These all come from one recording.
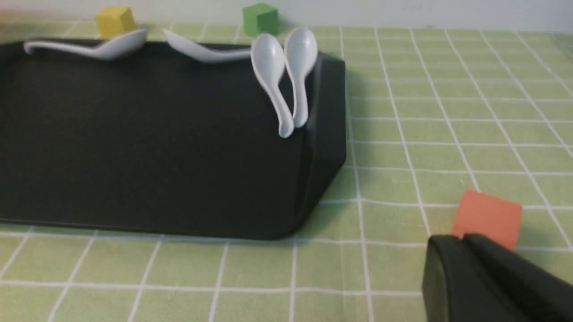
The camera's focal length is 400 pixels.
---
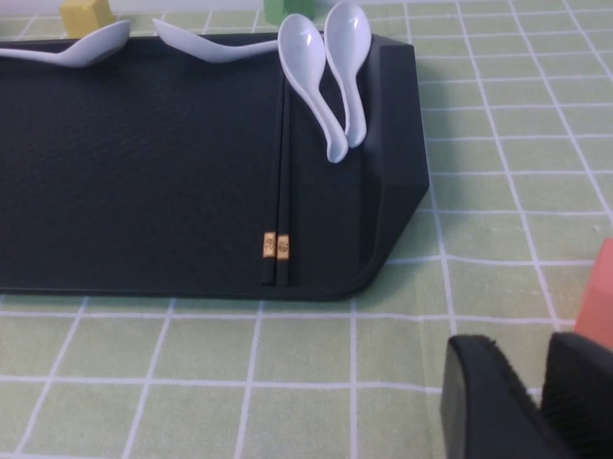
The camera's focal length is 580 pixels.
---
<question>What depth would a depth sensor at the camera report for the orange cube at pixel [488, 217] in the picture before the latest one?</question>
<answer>Maybe 26.0 centimeters.</answer>
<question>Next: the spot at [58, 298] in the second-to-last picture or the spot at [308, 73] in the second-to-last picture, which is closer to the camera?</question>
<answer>Going with the spot at [58, 298] in the second-to-last picture.</answer>
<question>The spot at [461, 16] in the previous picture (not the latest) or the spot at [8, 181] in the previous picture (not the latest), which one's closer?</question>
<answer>the spot at [8, 181] in the previous picture (not the latest)</answer>
